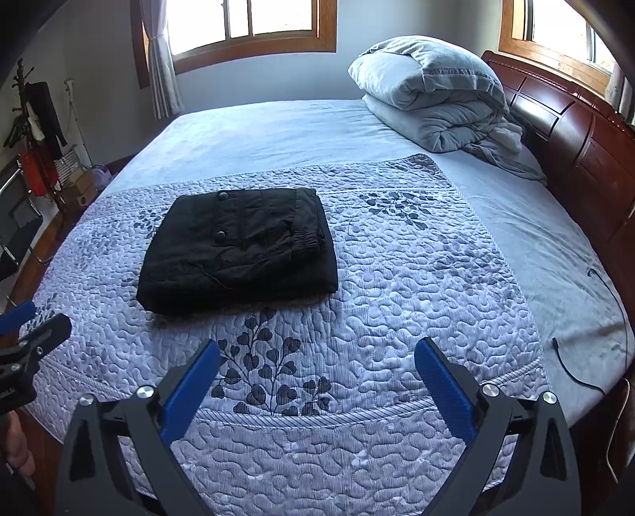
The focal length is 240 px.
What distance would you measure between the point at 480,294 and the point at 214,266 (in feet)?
1.396

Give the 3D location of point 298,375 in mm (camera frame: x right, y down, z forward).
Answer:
(-24, 135, 292)

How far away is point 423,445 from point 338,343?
0.183 m

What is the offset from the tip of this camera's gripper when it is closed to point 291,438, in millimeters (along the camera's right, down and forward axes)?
(-33, 166, 113)

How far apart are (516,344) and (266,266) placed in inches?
16.09

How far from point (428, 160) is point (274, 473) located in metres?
0.783

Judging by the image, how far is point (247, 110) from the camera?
106.2cm

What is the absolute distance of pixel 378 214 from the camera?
1.628 ft

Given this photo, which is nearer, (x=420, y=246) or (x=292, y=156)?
(x=420, y=246)

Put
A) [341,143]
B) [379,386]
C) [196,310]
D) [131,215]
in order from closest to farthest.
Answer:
[379,386] → [196,310] → [131,215] → [341,143]

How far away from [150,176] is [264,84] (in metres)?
1.321

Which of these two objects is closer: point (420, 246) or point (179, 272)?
point (179, 272)

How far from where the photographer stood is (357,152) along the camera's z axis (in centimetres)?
70.8

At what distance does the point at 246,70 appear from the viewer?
1315mm

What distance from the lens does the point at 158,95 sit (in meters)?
1.197

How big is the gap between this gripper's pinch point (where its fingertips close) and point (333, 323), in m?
0.208

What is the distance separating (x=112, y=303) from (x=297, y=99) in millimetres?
1845

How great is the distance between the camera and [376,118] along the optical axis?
94.7 centimetres

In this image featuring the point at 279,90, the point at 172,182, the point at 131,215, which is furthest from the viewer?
the point at 279,90

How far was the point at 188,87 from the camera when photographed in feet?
4.302

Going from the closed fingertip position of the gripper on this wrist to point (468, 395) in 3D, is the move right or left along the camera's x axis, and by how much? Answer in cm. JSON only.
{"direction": "right", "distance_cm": 5.5}

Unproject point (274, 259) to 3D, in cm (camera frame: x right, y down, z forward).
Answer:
(-5.6, -1.5, 31.7)

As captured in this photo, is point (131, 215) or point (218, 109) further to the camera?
point (218, 109)

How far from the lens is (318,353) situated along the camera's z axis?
307mm

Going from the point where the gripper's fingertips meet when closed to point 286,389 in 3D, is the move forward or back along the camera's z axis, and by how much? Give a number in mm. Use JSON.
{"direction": "forward", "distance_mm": 152}

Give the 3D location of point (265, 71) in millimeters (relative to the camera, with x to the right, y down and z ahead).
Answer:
(-393, -1491, 1344)

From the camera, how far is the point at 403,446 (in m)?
0.228
